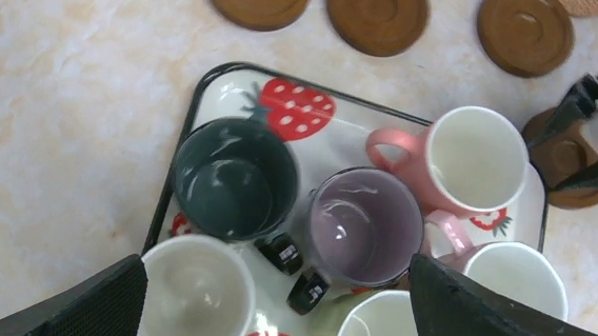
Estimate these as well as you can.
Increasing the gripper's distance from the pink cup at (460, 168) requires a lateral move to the left.
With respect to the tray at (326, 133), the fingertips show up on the left side of the frame.
